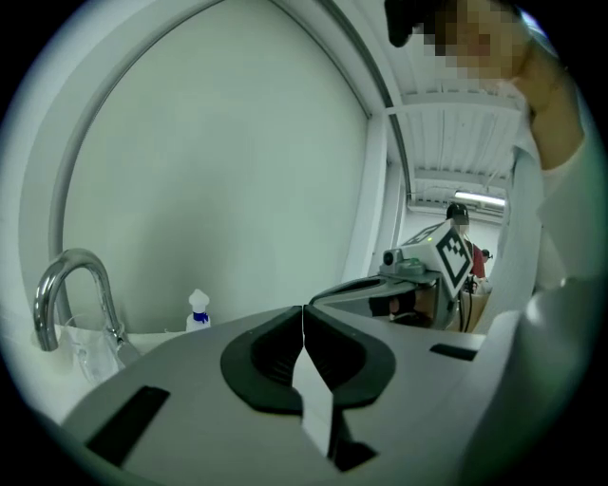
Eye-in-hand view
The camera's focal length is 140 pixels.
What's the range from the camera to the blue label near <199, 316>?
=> 0.215 m
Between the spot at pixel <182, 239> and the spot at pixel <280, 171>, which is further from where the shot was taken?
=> The spot at pixel <280, 171>
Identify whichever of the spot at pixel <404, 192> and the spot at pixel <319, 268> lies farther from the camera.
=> The spot at pixel <404, 192>
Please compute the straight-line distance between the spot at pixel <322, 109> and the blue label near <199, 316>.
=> 1.069 m
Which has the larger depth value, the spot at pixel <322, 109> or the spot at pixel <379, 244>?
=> The spot at pixel <379, 244>
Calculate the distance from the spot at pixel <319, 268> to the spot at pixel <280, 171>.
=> 0.603 m
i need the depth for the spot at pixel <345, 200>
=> 0.990 m
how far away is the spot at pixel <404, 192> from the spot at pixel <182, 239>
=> 3.039 m
